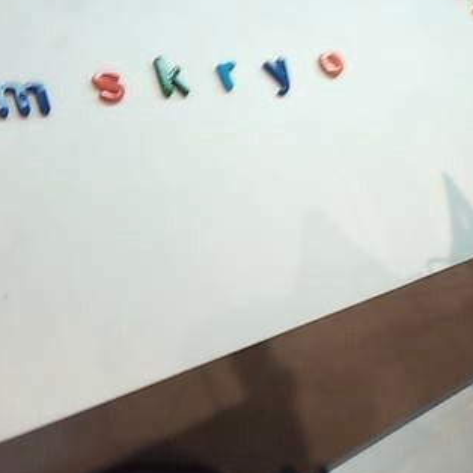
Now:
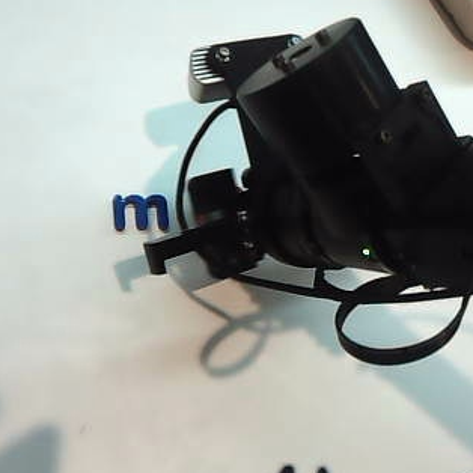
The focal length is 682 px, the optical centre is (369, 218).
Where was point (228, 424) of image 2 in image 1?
[141, 285]
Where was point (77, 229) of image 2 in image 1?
out of view
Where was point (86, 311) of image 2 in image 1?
out of view
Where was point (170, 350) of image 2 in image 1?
[76, 227]
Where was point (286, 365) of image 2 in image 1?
[185, 231]
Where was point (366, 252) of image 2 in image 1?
moved
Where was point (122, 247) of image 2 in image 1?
[10, 138]
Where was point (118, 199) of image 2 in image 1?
out of view
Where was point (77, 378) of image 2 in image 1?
out of view
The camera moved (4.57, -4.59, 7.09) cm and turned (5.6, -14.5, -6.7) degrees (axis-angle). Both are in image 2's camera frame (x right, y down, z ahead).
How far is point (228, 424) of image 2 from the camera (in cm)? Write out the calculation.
In image 1: (141, 285)
Lens distortion: small
With the camera's turn undone = (141, 285) rotated by (-5.6, 14.5, 6.7) degrees = (310, 332)
Disparity in y = 332 - 424 = -92 px
Pixels from centre = 332 - 218 = 114 px
Depth = (focal length · move down - pixels from centre · move ahead) / disparity = (682 · (-4.59) - 114 · 7.09) / (-92) = (-3130.38 - 808.26) / (-92) = -3938.64 / (-92) = 42.8 cm
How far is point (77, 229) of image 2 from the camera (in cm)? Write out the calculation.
In image 1: out of view, so can't triangulate
Depth by eye ≈ 43.2 cm
